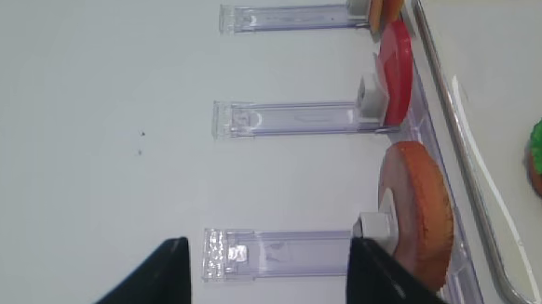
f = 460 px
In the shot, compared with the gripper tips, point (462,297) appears lower.
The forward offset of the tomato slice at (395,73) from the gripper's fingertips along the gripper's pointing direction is 236 mm.
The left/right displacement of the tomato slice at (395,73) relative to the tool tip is 98 mm to the right.
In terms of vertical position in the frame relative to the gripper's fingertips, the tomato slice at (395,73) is further up.
